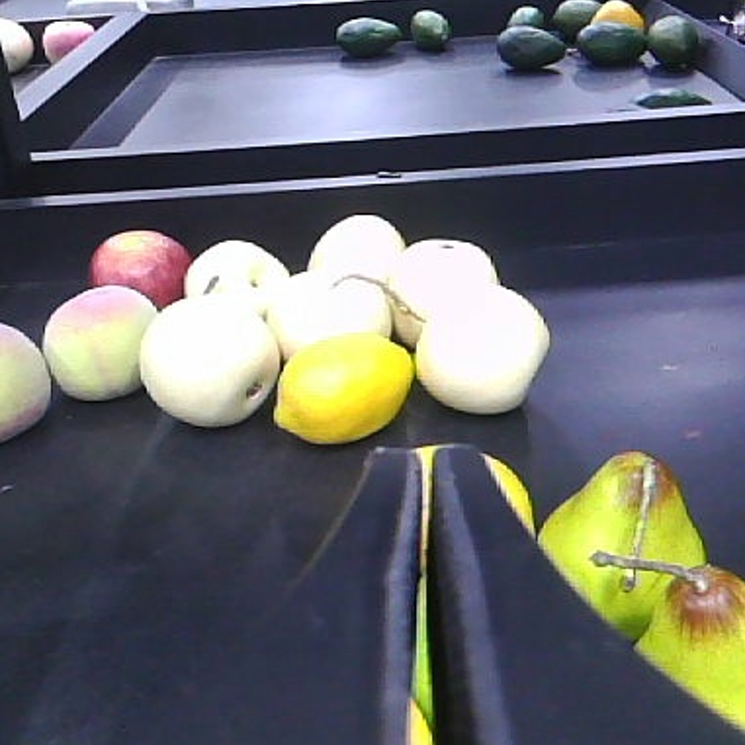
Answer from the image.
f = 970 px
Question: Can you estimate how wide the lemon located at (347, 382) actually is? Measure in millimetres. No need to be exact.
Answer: ~81 mm

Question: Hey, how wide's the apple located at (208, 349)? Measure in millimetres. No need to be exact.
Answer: ~85 mm

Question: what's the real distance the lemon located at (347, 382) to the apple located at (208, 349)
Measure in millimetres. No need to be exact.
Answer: ~91 mm

